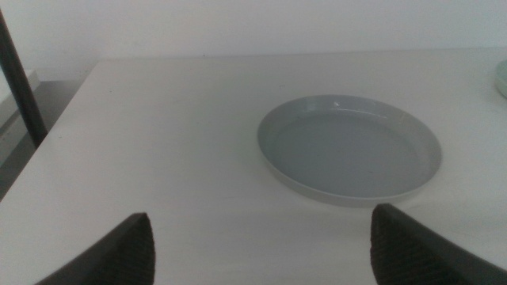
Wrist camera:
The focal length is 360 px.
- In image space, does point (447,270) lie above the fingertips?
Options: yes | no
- no
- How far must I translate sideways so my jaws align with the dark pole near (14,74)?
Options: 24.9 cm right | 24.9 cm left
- 24.9 cm left
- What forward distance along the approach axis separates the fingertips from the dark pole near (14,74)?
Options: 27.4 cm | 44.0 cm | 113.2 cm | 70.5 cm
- 27.4 cm
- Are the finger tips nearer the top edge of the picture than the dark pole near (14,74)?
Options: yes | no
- no
